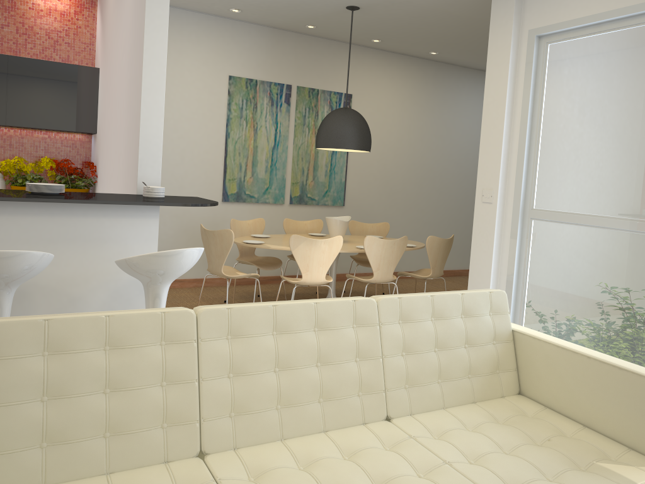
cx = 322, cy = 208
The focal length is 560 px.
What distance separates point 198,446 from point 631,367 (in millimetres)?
1708

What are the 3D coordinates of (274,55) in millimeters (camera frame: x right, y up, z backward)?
(-588, 1894, -6892)

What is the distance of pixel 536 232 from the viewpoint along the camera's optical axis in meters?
4.46

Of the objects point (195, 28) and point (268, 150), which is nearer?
point (195, 28)

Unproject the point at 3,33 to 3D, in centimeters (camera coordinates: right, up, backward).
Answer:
(-313, 172, -548)

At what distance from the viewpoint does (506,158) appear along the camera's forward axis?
4.63 m

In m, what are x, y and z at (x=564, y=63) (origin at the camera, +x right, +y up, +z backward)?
(1.86, 1.12, -4.29)

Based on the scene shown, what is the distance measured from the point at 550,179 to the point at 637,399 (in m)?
2.46

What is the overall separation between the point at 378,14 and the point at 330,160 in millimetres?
2047

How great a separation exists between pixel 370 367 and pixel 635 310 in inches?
94.5

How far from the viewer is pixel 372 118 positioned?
302 inches

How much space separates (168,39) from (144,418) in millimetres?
5245

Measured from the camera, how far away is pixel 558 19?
4.26 m

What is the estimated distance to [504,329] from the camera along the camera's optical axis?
2.70 meters

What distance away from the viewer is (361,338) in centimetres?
230

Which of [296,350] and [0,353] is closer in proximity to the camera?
[0,353]

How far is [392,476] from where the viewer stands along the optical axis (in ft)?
6.15

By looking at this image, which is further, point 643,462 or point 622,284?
point 622,284

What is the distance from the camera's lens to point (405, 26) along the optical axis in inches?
253

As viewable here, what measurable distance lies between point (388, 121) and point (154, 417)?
21.1 ft

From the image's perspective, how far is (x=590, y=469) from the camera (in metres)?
2.03

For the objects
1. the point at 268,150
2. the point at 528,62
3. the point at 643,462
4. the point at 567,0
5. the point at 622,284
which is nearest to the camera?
the point at 643,462

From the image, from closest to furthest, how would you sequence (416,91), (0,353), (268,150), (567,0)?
(0,353)
(567,0)
(268,150)
(416,91)
